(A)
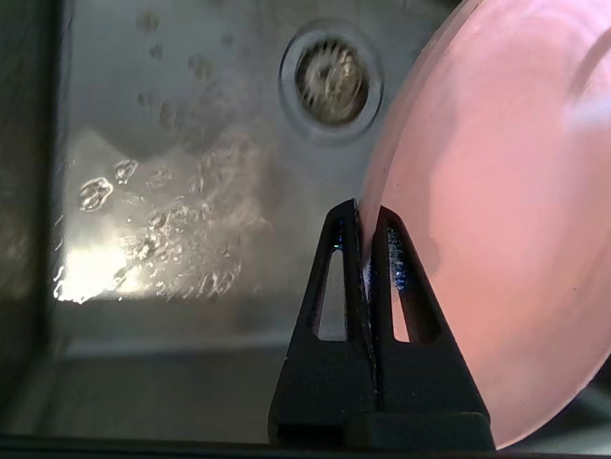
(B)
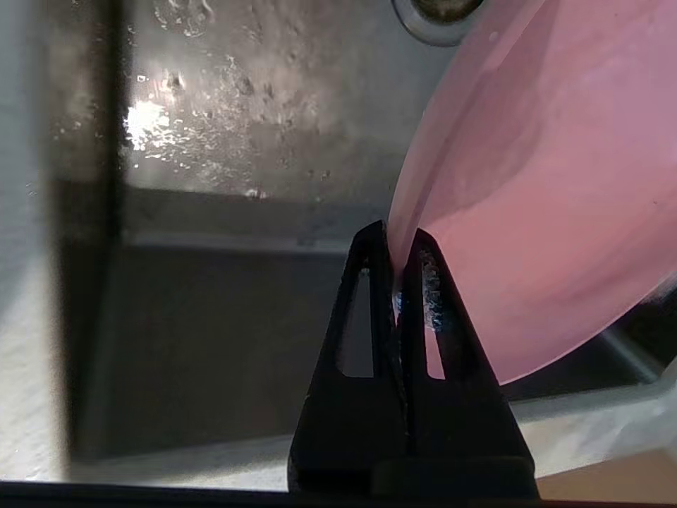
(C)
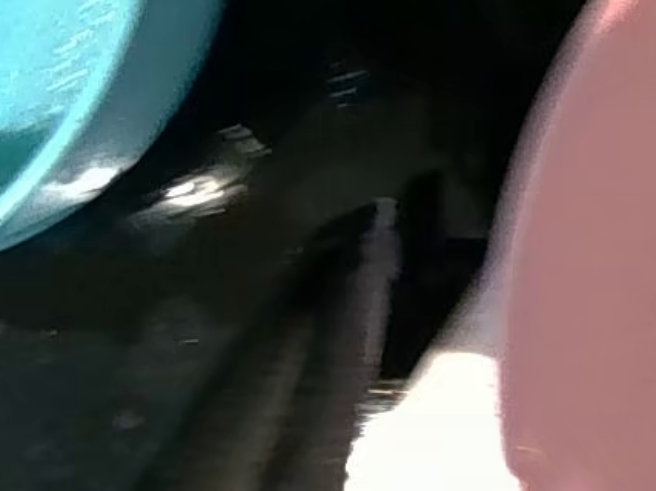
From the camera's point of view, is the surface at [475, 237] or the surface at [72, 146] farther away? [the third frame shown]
The surface at [475, 237], I'd say.

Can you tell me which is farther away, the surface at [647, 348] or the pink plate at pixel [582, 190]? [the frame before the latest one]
The surface at [647, 348] is further.

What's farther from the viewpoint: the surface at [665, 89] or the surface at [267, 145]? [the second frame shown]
I think the surface at [267, 145].

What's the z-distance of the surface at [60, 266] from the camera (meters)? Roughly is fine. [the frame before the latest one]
Around 0.16 m.

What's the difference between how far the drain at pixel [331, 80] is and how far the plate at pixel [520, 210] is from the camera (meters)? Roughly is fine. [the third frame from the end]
I'd say 0.25 m.

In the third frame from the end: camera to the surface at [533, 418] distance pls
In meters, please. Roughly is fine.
Its depth is about 0.18 m.

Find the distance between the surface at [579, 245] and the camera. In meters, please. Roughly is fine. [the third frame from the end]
It's about 0.20 m away.

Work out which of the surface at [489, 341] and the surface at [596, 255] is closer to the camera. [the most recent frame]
That's the surface at [596, 255].

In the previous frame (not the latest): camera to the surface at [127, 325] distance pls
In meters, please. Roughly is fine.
The camera is 0.32 m from the surface at [127, 325].

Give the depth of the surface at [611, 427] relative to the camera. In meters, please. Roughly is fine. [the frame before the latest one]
Depth: 0.43 m.

